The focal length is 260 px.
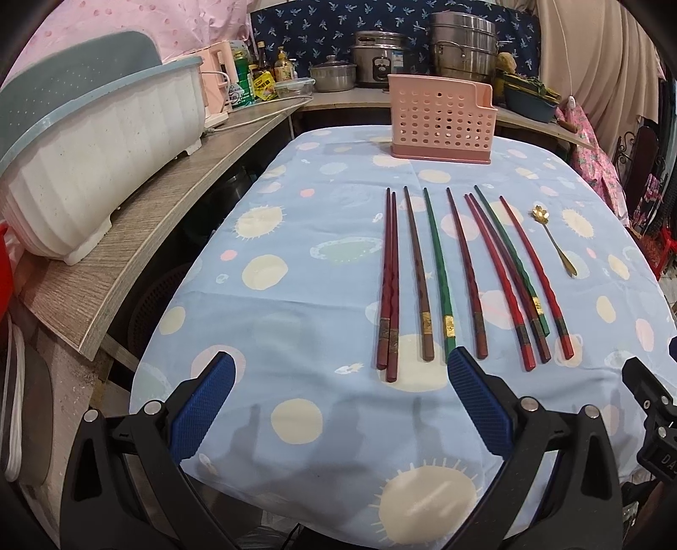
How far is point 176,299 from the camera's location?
9.37 inches

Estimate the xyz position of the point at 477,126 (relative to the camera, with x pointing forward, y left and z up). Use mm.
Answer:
(339, -232, 247)

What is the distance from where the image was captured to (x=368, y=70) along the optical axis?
0.781 m

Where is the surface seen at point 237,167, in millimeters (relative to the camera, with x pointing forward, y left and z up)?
(591, 261, 273)

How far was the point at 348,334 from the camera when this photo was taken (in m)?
0.197

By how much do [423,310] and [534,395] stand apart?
0.118 meters

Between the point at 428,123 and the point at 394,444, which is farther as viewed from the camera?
the point at 428,123

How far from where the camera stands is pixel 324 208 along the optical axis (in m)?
0.315

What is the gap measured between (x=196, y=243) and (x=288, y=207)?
0.393m

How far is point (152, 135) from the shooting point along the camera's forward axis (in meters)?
0.258

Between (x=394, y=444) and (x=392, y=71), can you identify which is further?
(x=392, y=71)

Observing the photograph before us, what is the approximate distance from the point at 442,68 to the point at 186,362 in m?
1.113

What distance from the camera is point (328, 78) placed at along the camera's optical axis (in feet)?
2.550

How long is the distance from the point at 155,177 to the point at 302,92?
0.665m

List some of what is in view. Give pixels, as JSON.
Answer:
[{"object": "dish-drain tub", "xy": [102, 140]}]

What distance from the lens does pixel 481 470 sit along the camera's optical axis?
11.2 cm

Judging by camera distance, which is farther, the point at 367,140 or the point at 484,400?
the point at 367,140

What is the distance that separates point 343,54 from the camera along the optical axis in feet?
3.095
